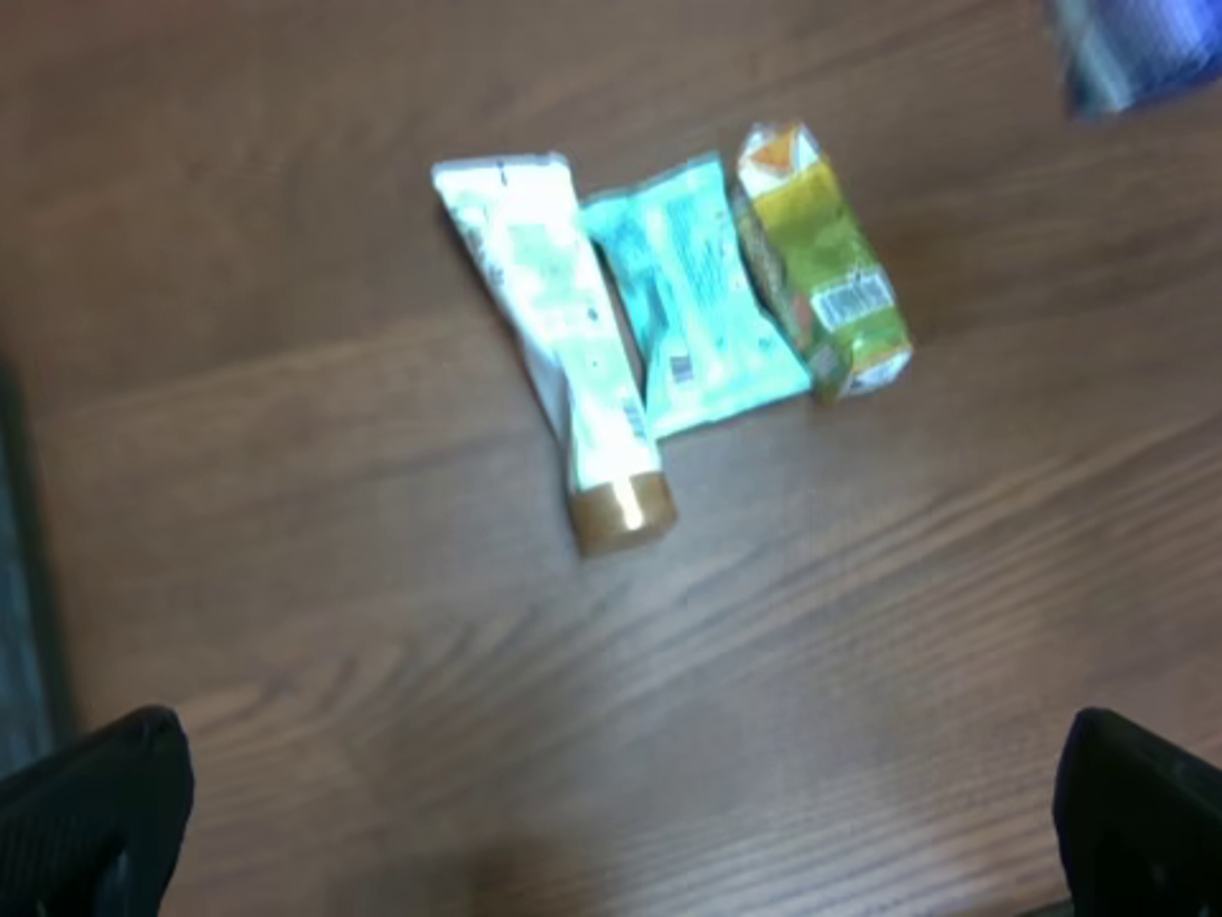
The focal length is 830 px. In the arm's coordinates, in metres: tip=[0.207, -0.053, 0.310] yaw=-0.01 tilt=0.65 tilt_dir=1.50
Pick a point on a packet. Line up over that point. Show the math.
Packet: pixel (721, 365)
Spot straight below the gripper: (572, 654)
Error right in the picture ~ 0.073 m
Error up in the picture ~ 0.143 m
Picture right, in the arm's axes = (cos(yaw), sin(yaw)) = (cos(-0.01), sin(-0.01)) = (1.000, -0.010)
Picture up, in the arm's axes = (-sin(yaw), cos(yaw)) = (0.010, 1.000)
Move = error right * picture right + error up * picture up = 0.073 * (1.000, -0.010) + 0.143 * (0.010, 1.000) = (0.074, 0.142) m
New position = tip + move = (0.207, -0.053) + (0.074, 0.142) = (0.281, 0.089) m
Distance to move = sqrt(0.074**2 + 0.142**2) = 0.160 m
Lined up to begin with (within 0.02 m)? 0.160 >= 0.02, so no
